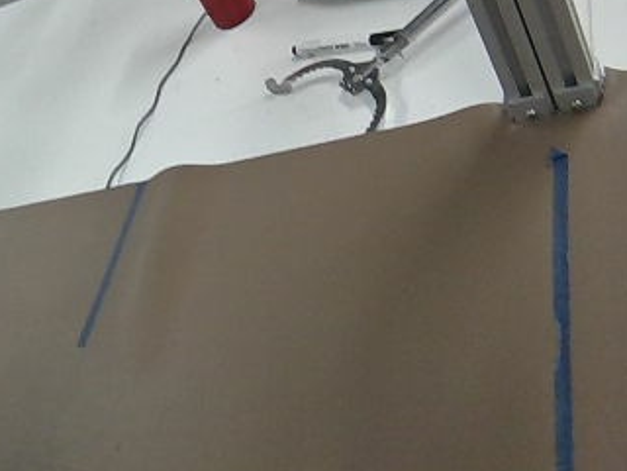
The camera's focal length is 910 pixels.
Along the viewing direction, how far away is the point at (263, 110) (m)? 0.780 meters.
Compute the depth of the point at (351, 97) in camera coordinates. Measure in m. 0.742 meters.
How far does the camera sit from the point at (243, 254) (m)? 0.643 meters.
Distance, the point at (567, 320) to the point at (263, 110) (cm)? 34.6 centimeters.
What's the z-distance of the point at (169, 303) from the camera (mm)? 643 millimeters.
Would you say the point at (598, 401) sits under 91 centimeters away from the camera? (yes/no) Yes.
